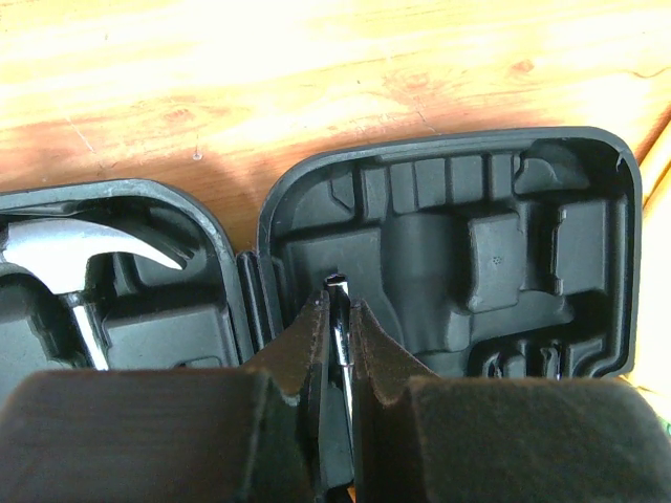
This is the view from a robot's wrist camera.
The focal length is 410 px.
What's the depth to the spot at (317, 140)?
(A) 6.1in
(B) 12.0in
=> A
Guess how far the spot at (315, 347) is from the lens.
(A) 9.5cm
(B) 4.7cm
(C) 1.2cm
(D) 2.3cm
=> A
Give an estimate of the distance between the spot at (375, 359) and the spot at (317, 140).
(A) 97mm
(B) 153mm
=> A
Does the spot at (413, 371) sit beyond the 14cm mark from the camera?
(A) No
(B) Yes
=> A
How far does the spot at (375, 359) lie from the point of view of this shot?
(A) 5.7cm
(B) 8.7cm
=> B
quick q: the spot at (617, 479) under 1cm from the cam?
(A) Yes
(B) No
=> B
